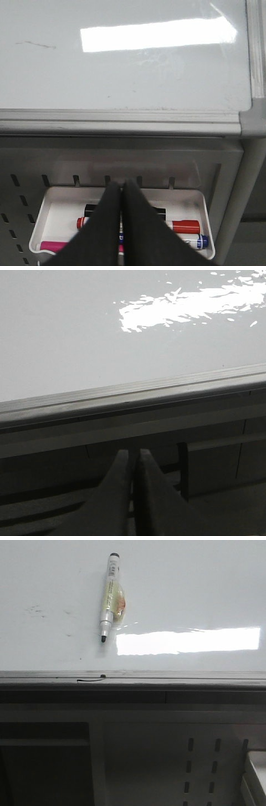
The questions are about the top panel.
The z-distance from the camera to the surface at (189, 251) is 68 mm.
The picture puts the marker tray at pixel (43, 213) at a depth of 327 mm.
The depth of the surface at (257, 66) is 230 mm.
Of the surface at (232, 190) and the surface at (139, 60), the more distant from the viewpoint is the surface at (232, 190).
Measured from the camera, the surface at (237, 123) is 226 mm away.
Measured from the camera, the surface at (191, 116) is 228 mm away.
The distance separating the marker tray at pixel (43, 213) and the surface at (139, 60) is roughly 216 mm.
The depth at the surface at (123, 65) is 235 mm.
